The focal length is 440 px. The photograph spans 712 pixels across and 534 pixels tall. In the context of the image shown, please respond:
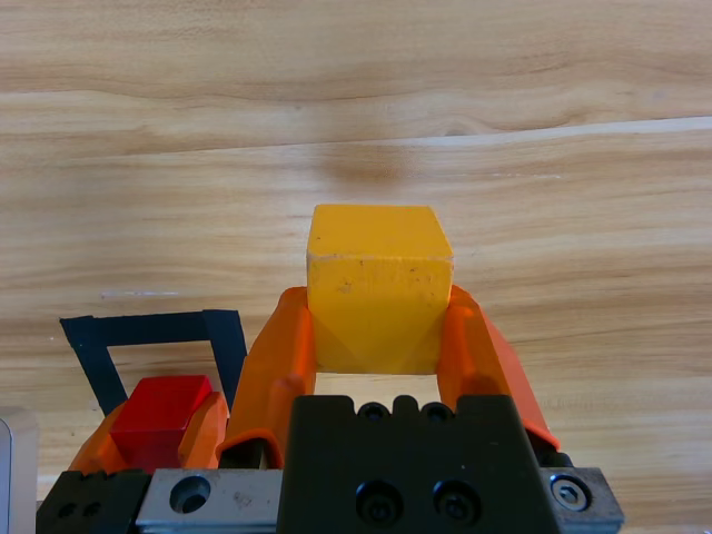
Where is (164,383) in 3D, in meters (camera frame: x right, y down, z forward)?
(-0.112, 0.062, 0.253)

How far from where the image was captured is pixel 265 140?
199 mm

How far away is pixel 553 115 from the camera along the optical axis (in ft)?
0.637

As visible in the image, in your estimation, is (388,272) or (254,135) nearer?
(388,272)

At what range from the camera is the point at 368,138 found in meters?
0.199

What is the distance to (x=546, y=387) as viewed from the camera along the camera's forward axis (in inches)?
10.68

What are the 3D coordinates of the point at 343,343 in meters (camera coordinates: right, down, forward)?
(-0.004, 0.020, 0.134)

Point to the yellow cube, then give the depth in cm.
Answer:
(381, 288), 12.5 cm

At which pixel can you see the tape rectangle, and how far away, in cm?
(151,330), 24.8 cm

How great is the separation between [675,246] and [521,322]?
0.286 ft

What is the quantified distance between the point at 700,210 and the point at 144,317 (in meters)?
0.299

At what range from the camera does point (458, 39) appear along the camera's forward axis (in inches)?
7.07

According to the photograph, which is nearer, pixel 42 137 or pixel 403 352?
pixel 403 352

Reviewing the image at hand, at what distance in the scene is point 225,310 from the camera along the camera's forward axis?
0.794 feet

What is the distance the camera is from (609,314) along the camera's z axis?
0.805 ft

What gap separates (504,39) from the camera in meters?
0.180

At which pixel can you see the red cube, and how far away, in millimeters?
[160, 416], 229 millimeters

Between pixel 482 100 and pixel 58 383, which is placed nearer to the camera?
pixel 482 100

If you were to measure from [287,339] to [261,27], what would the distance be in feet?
0.446

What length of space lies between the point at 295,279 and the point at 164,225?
2.81 inches
